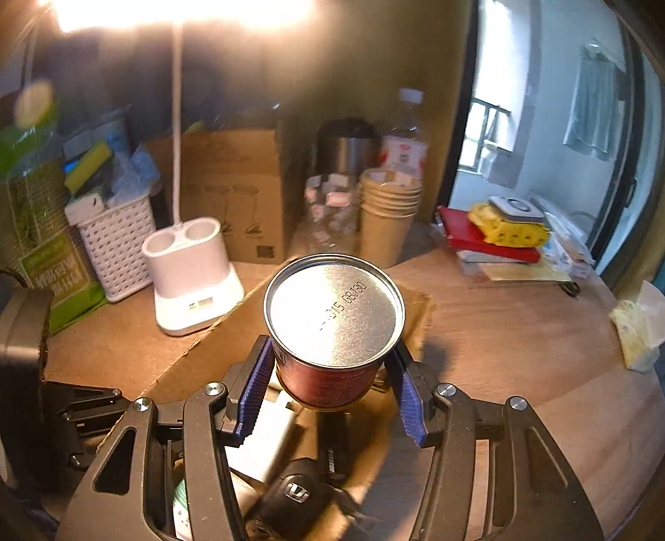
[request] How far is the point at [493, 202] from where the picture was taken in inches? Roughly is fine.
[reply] 13 in
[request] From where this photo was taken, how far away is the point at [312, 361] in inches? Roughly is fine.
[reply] 3 in
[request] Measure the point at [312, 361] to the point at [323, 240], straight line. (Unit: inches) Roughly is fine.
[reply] 9 in
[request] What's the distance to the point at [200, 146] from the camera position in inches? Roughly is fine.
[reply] 9 in
